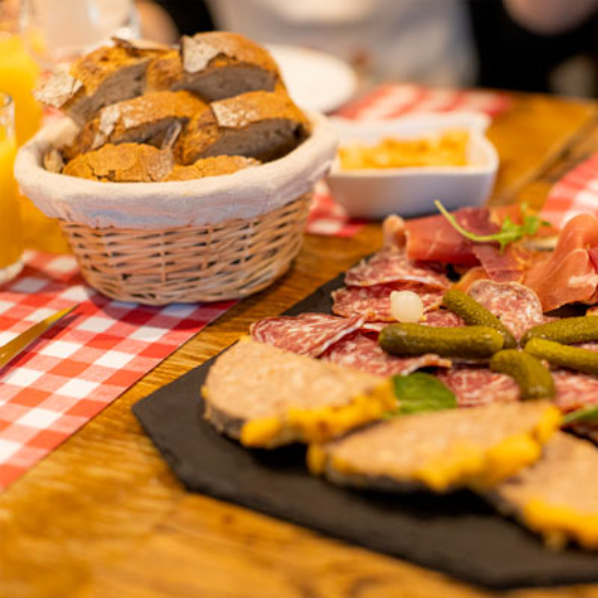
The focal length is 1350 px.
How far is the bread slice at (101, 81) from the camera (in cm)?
73.9
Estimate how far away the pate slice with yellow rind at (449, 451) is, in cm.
56.4
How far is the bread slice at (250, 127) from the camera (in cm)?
72.2
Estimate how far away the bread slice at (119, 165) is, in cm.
69.6
